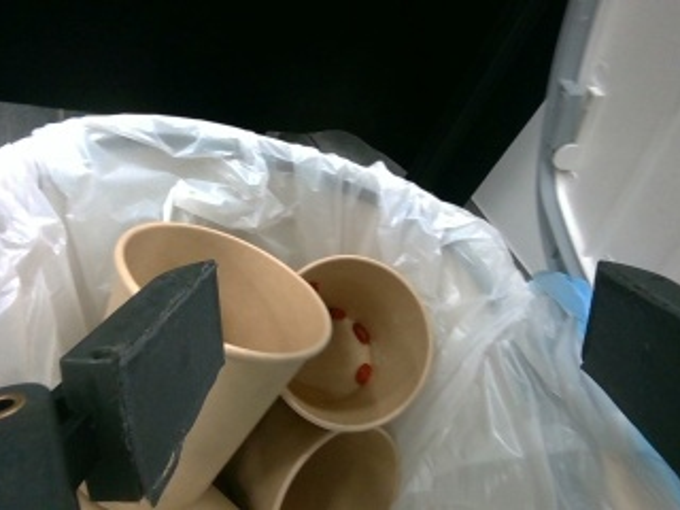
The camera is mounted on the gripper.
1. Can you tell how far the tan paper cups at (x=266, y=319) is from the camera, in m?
About 0.190 metres.
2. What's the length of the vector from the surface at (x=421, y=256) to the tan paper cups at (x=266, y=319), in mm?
About 81 millimetres.
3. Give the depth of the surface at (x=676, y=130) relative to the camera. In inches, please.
About 5.4 inches.
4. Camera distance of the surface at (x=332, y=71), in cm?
About 148.3 centimetres.
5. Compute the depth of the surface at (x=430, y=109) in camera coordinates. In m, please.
About 1.599 metres.
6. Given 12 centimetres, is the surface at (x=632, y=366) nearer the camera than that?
Yes.
